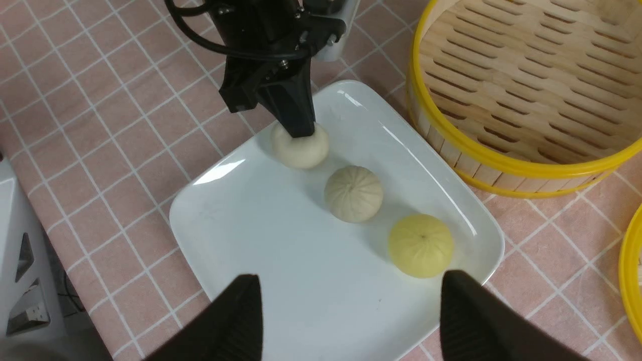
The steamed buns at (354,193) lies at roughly 394 mm from the camera.
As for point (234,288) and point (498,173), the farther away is point (498,173).
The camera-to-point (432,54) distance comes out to 451 mm.
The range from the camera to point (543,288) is 394 mm.
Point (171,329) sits 414 mm from the camera.
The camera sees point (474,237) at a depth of 403 mm.
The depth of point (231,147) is 471 mm.
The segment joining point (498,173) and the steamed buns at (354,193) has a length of 123 mm.
